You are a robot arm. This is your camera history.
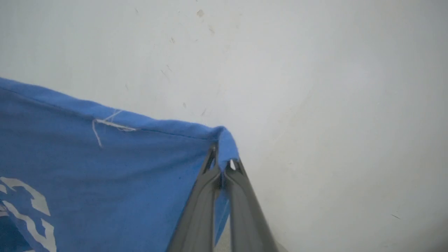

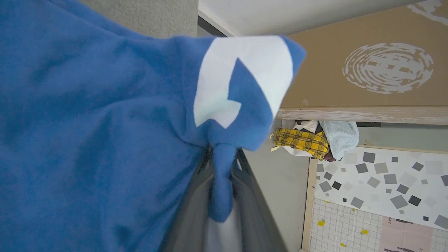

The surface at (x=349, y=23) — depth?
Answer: Roughly 40.8 cm.
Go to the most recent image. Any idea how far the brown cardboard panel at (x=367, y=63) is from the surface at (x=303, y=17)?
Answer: Close to 25.3 cm.
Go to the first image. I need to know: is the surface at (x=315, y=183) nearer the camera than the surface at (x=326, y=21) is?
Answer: Nope
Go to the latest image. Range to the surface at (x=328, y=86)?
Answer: It's 42.9 cm away.
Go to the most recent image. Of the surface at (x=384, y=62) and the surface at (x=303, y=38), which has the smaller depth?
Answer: Going with the surface at (x=384, y=62).
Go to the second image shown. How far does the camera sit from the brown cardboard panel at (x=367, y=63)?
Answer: The brown cardboard panel at (x=367, y=63) sits about 37.9 cm away.
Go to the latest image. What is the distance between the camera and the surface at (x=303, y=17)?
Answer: It's about 52.2 cm away.
